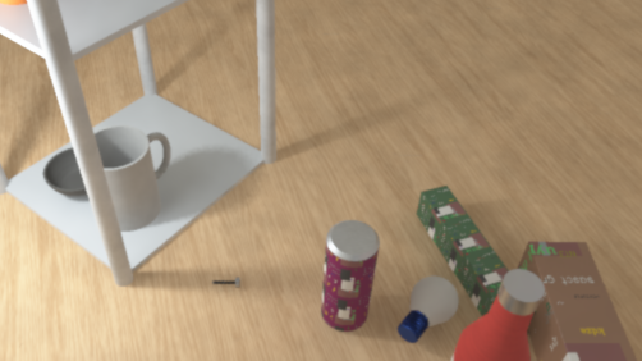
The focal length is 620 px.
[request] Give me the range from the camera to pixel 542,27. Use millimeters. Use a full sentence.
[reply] The range from the camera to pixel 542,27 is 1186 millimetres.
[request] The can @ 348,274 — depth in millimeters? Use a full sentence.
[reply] Seen from the camera, the can @ 348,274 lies at a depth of 618 millimetres.
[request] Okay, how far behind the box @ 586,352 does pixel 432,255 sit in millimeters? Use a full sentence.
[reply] Relative to the camera, pixel 432,255 is deeper than the box @ 586,352 by 172 millimetres.
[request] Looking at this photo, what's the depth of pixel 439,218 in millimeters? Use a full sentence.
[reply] Pixel 439,218 lies at roughly 765 millimetres from the camera.
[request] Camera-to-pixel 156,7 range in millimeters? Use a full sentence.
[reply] Pixel 156,7 has a depth from the camera of 588 millimetres.
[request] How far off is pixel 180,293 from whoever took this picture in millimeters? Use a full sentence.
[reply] Pixel 180,293 is at a depth of 722 millimetres.
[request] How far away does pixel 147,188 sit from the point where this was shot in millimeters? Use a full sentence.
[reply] Measured from the camera, pixel 147,188 is 752 millimetres away.
